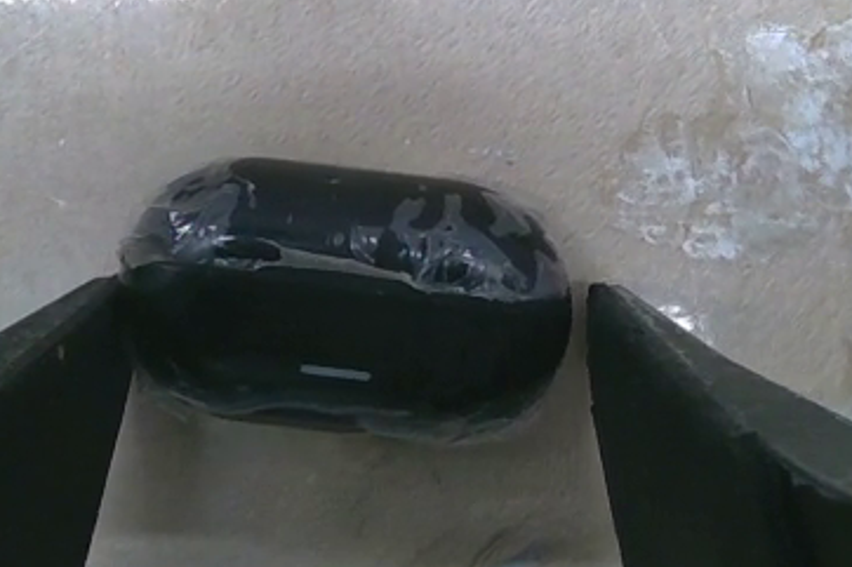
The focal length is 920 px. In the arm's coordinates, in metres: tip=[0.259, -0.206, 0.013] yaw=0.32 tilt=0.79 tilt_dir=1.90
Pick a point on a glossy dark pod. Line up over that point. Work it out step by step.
Glossy dark pod: at (344, 323)
Spot straight below the gripper: (357, 304)
Gap right in the image ≈ -0.001 m
Gap up in the image ≈ 0.001 m
Image right, in the arm's axes = (cos(yaw), sin(yaw)) = (cos(0.32), sin(0.32)) = (0.949, 0.315)
Image up, in the arm's axes = (-sin(yaw), cos(yaw)) = (-0.315, 0.949)
Move = gap right × image right + gap up × image up = -0.001 × (0.949, 0.315) + 0.001 × (-0.315, 0.949) = (-0.001, 0.001) m
Target = tip + move = (0.259, -0.206) + (-0.001, 0.001) = (0.258, -0.205) m
Length of the move = √((-0.001)² + 0.001²) = 0.001 m
Already lined up (within 0.02 m)? 0.001 < 0.02, so yes
